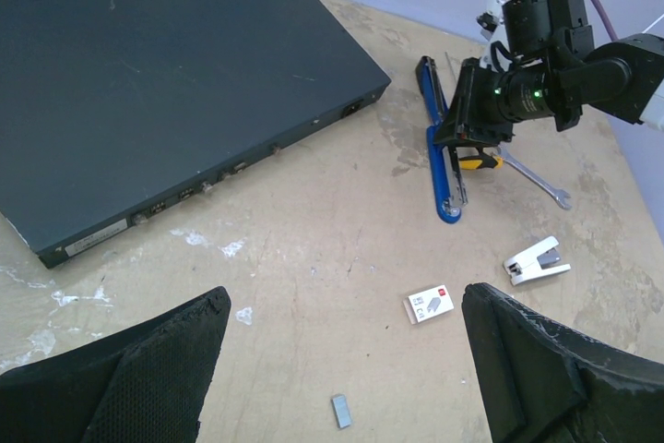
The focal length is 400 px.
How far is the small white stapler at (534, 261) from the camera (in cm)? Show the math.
Physical size ≈ 4.2 cm
Opposite edges: (528, 248), (542, 276)
Size in pixels = √((542 - 528)² + (276 - 248)²) = 31 px
Depth = focal length · physical size / size in pixels = 400 · 4.2 / 31 = 54.2 cm
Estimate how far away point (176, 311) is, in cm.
11.2
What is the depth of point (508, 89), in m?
0.425
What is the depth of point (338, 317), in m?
0.420
